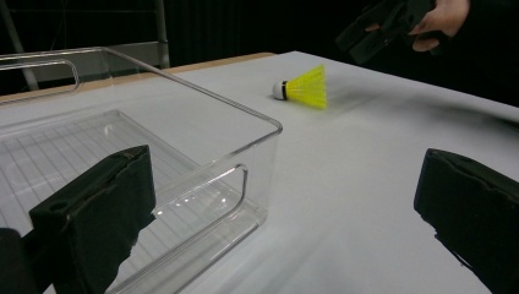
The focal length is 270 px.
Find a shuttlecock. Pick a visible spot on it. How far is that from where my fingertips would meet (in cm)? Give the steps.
Where the fingertips would meet: at (282, 164), depth: about 11.4 cm
Shuttlecock: at (304, 90), depth: about 39.4 cm
Ahead = object depth - fingertip depth = 39.4 - 11.4 = 28.0 cm
Right of the fingertips: about 5.6 cm
Down from the fingertips: about -9.2 cm
Straight-line distance = sqrt(ahead^2 + right^2 + down^2) = sqrt(28.0^2 + 5.6^2 + (-9.2)^2) = 30.0 cm
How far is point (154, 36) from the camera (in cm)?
187.1
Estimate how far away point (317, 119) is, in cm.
36.6
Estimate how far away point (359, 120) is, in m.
0.375
